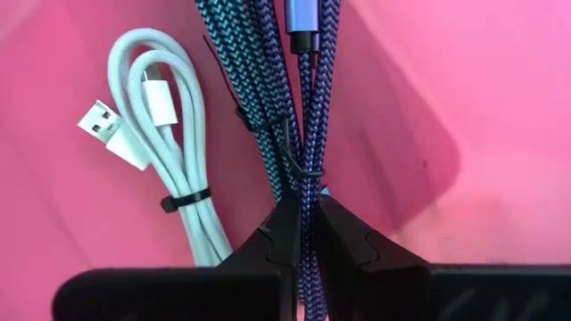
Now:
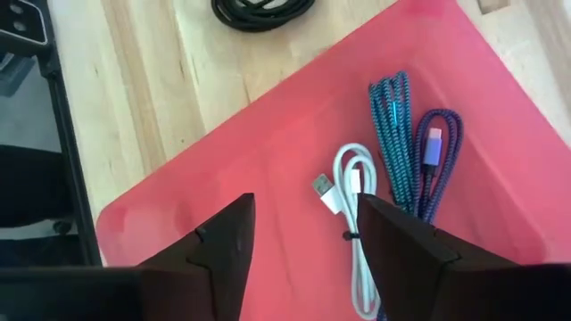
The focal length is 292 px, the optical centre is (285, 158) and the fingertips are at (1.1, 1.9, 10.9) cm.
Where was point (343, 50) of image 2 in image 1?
out of view
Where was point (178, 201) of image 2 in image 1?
out of view
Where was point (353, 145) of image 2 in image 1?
[141, 33]
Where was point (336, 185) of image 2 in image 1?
[125, 119]
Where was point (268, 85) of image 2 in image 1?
out of view
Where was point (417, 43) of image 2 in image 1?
out of view
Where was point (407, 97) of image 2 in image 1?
out of view
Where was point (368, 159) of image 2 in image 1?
[177, 55]
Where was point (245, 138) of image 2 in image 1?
out of view
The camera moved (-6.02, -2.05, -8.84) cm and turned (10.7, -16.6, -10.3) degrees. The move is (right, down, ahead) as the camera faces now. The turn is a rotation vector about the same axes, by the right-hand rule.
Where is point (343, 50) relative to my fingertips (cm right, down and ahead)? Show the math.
Match in image 1: out of view, so can't triangulate
Estimated depth ≈ 16.8 cm
Right of the camera = (x − centre x) × depth ÷ focal length = (343 − 285) × 16.8 ÷ 292 = 3.3 cm
Down from the camera = (y − centre y) × depth ÷ focal length = (50 − 158) × 16.8 ÷ 292 = -6.2 cm
Offset = (right, down, depth) − fingertips = (3.3, -6.2, 16.8) − (1.1, 1.9, 10.9) = (2.2, -8.1, 5.9) cm
Between the fingers? no
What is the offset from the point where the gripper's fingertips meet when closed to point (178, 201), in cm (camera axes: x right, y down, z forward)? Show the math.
Match in image 1: out of view, so can't triangulate
Estimated depth ≈ 25.3 cm
Right of the camera = (x − centre x) × depth ÷ focal length = (178 − 285) × 25.3 ÷ 292 = -9.3 cm
Down from the camera = (y − centre y) × depth ÷ focal length = (201 − 158) × 25.3 ÷ 292 = 3.7 cm
Offset = (right, down, depth) − fingertips = (-9.3, 3.7, 25.3) − (1.1, 1.9, 10.9) = (-10.4, 1.8, 14.4) cm
Between the fingers? no
